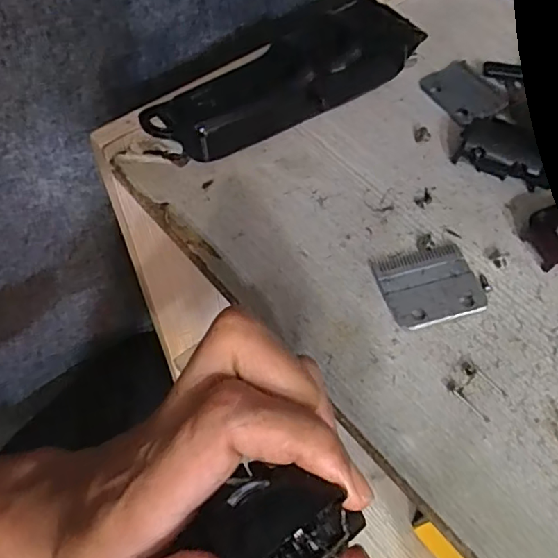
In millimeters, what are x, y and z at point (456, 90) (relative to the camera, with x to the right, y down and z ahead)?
(109, -116, 337)

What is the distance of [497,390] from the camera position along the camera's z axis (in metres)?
0.239

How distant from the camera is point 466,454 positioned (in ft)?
0.736

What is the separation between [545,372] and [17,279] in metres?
0.472

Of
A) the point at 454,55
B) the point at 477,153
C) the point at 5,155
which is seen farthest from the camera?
the point at 5,155

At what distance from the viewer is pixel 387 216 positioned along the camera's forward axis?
28.8 centimetres

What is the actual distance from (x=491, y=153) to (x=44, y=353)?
537mm

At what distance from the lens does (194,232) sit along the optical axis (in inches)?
10.97

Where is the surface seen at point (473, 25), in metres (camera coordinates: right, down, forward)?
(0.134, -0.175, 0.377)

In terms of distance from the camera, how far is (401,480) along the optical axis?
220 millimetres

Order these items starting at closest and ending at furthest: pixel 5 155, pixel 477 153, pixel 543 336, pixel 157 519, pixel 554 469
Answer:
pixel 157 519 < pixel 554 469 < pixel 543 336 < pixel 477 153 < pixel 5 155

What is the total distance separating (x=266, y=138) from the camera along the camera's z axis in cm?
31.0

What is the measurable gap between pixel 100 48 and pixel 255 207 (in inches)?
9.08

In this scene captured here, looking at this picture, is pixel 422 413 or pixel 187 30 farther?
pixel 187 30

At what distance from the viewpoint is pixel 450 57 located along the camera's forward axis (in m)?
0.356

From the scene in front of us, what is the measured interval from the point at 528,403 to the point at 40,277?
47.0 centimetres

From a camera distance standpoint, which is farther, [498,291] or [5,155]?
[5,155]

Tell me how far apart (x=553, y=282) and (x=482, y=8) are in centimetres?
22.5

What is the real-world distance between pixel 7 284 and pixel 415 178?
0.409 meters

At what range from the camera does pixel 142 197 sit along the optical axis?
0.972 ft

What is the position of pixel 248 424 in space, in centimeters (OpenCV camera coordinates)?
(-0.8, 4.0, 15.0)

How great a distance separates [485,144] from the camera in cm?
29.5
